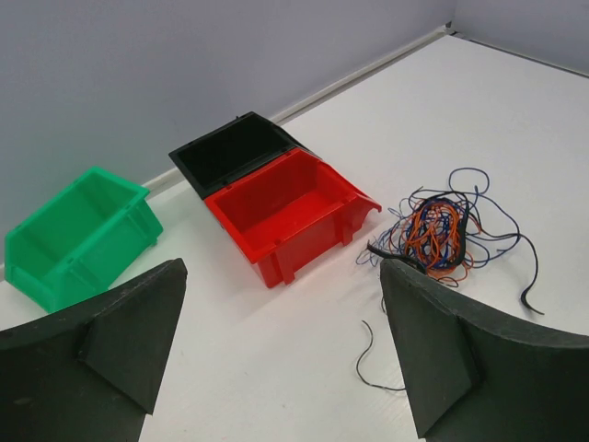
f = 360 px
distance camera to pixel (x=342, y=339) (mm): 380
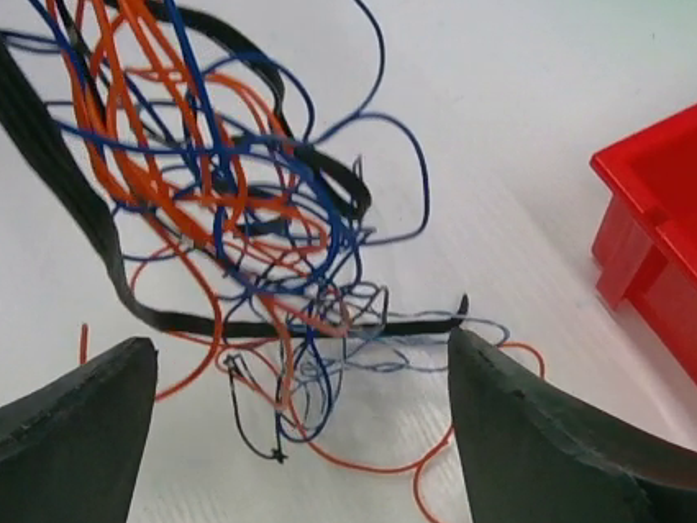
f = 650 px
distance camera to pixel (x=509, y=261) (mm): 328
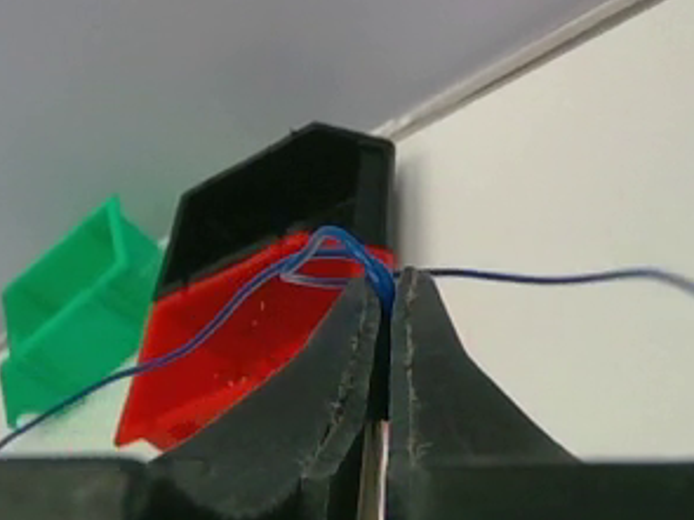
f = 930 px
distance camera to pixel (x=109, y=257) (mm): 885
